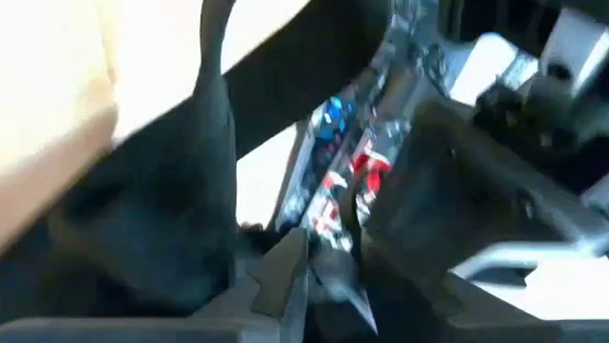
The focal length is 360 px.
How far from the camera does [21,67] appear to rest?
0.109 metres

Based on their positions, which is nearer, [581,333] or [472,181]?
[581,333]

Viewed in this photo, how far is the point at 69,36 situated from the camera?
0.120 meters

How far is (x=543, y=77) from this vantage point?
0.284ft

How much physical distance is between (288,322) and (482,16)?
92 millimetres

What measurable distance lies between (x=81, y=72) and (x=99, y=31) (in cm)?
1.7

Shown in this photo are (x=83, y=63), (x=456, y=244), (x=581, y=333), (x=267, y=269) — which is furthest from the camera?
(x=83, y=63)

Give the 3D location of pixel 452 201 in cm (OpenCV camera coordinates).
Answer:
(4.6, 0.9, 11.0)

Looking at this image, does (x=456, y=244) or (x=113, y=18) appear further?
(x=113, y=18)

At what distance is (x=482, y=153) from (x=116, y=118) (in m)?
0.149

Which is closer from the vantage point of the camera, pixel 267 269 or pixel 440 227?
pixel 267 269

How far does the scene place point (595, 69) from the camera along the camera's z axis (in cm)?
8.0

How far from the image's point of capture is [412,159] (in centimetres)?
11.4

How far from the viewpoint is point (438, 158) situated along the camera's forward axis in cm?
11.2

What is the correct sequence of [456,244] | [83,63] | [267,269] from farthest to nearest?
[83,63]
[456,244]
[267,269]

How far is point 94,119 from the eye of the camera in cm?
14.7

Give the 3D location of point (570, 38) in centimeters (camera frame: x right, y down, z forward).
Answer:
(5.7, -2.8, 7.6)

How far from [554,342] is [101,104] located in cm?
16.4

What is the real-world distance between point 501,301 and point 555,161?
49mm

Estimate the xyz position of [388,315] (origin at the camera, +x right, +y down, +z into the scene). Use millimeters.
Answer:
(20, 34, 82)

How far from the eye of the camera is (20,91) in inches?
4.40

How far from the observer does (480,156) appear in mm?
101
